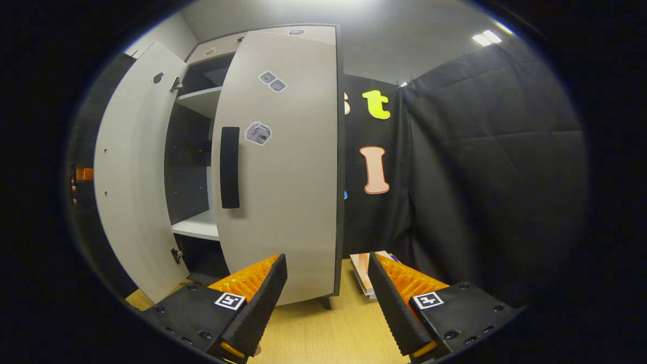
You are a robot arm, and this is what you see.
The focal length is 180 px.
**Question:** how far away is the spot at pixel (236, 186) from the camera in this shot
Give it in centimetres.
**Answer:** 31.5

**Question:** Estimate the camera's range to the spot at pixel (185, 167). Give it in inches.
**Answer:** 19.2

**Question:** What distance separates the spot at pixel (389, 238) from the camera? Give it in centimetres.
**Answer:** 105.3

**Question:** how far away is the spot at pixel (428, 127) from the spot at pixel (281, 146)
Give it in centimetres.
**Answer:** 98.3

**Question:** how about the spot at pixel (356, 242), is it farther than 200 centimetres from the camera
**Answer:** No.

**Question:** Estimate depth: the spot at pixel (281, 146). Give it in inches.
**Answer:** 13.5

